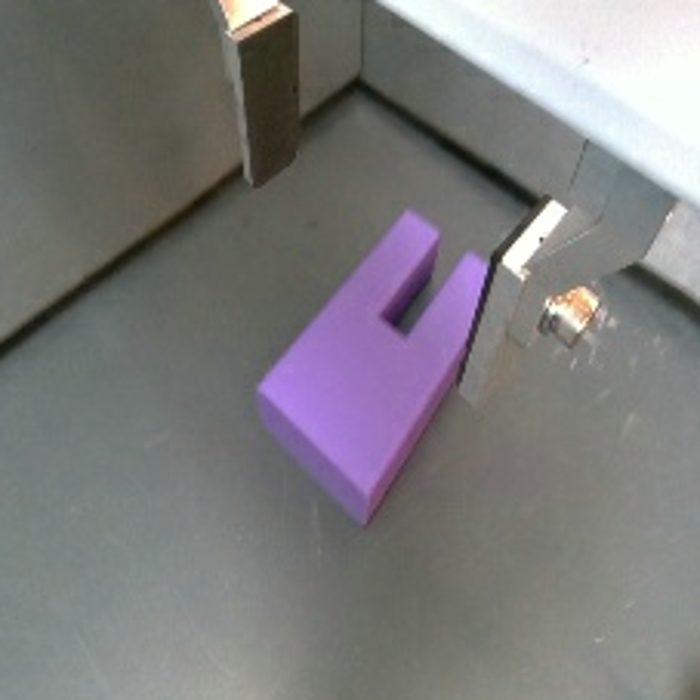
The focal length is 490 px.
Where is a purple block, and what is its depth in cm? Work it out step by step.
Position in the image: (353, 399)
Endpoints: (318, 319), (436, 402)
Span in pixels = √((436 - 318)² + (402 - 319)²) = 144 px
True span ≈ 5.2 cm
Depth = focal length · true span / span in pixels = 490 · 5.2 / 144 = 17.7 cm
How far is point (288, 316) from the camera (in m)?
0.221
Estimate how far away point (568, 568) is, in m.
0.170
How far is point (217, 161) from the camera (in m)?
0.251
